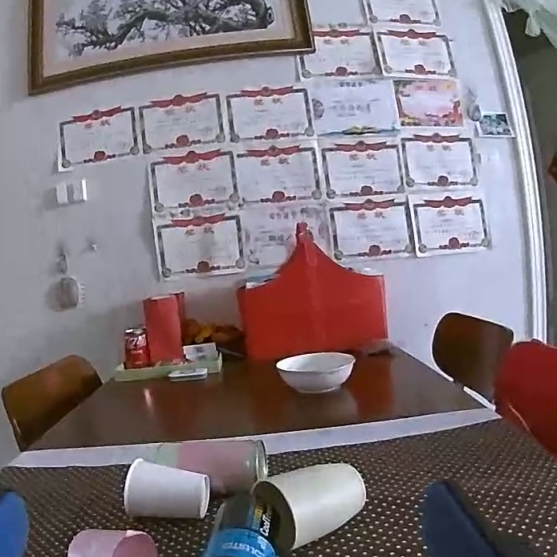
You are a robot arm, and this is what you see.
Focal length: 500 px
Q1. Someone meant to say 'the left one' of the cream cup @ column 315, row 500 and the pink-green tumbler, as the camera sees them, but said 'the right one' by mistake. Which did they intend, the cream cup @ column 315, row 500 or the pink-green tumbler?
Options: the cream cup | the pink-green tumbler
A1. the pink-green tumbler

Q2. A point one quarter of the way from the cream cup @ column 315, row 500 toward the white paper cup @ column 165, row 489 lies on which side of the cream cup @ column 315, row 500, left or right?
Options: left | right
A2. left

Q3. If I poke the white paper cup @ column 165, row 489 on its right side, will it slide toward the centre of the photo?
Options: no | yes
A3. no

